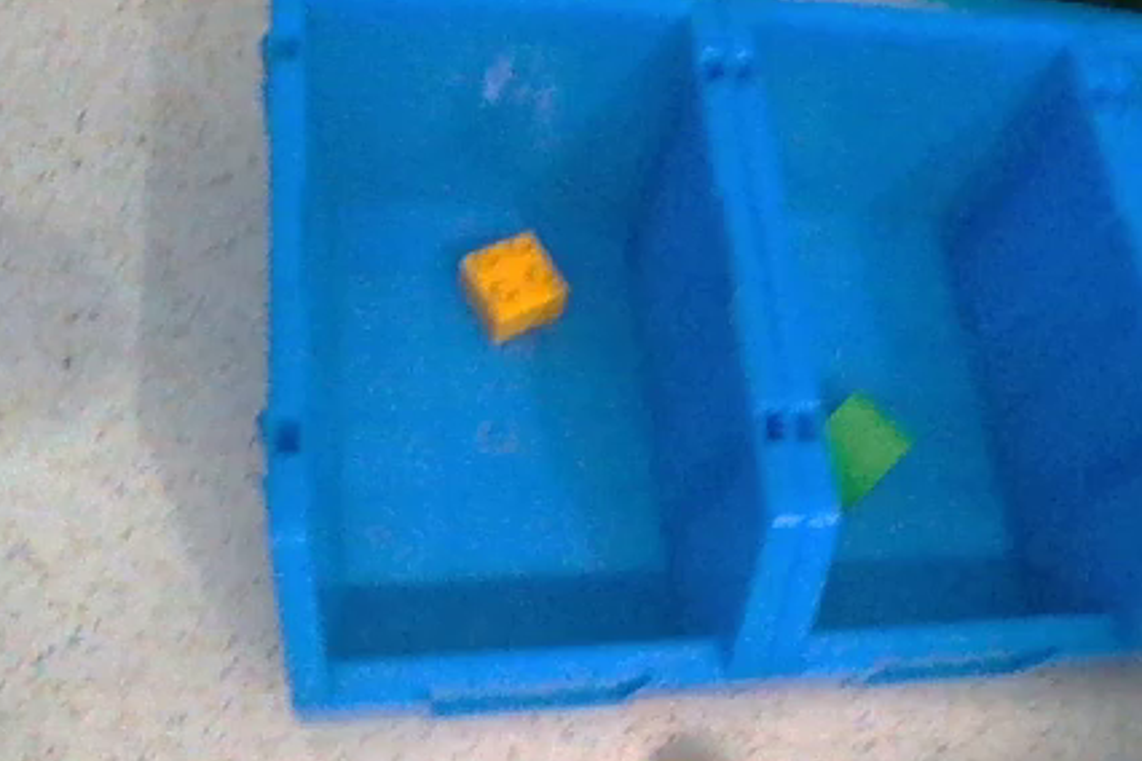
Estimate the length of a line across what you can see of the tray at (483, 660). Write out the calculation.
Physical size ~ 24.4 cm
Edges: (867, 682), (872, 7)
Size in pixels = sqrt((872 - 867)**2 + (682 - 7)**2) = 675 px
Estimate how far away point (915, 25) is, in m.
0.38
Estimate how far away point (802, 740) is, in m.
0.40
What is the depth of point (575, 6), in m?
0.36
